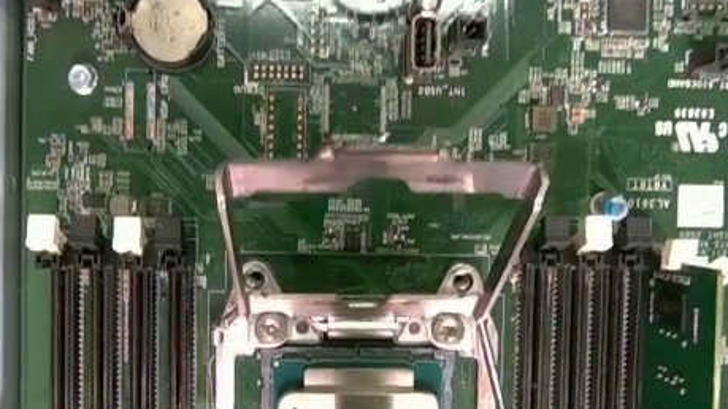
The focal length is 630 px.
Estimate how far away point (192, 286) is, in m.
0.168
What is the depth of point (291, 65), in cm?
16.9
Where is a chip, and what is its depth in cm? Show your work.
Pixel: (625, 2)
Edge pixels: (606, 11), (647, 11)
Size in the image = 647 − 606 = 41 px
Actual size ≈ 1.1 cm
Distance = focal length × actual size / size in the image = 630 × 1.1 / 41 = 16.9 cm
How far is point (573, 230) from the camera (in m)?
0.165
